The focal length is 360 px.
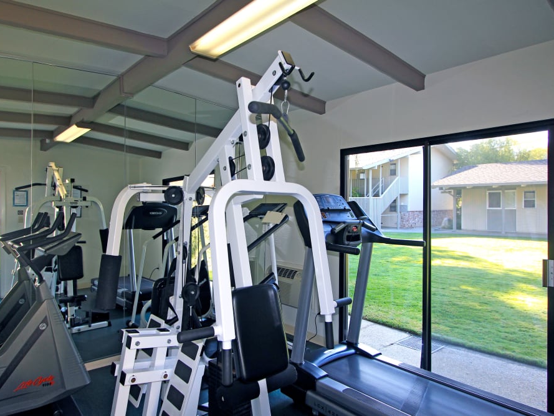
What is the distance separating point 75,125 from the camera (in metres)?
3.98

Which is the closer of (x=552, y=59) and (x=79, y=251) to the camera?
(x=552, y=59)

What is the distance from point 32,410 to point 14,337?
1.84 ft

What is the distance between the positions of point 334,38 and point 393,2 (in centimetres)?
42

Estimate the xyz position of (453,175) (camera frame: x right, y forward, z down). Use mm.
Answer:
(1551, 3211, -285)

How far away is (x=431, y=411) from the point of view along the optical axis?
7.68 feet

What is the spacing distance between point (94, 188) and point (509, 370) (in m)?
4.31

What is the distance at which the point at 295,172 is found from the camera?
455cm

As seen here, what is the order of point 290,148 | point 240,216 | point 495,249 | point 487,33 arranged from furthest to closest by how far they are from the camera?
point 290,148 > point 495,249 > point 487,33 > point 240,216

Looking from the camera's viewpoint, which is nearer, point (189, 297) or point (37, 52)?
point (189, 297)

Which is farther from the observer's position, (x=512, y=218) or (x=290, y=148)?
(x=290, y=148)

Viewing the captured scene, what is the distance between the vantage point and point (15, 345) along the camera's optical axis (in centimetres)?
248

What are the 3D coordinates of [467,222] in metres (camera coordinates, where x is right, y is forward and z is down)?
(1.63, 3.14, 0.12)

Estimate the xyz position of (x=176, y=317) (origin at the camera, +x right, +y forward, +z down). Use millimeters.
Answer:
(-669, 2406, 727)

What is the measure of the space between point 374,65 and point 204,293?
2.12 meters

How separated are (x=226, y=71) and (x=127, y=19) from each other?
0.90 metres

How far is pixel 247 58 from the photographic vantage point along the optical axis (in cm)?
313

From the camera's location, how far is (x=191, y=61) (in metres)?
3.02

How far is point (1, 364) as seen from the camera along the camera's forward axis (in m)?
2.42

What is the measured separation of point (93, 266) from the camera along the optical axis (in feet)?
15.2

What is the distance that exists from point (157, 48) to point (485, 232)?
10.1ft

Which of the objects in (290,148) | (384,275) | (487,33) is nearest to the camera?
(487,33)

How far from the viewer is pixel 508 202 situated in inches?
114
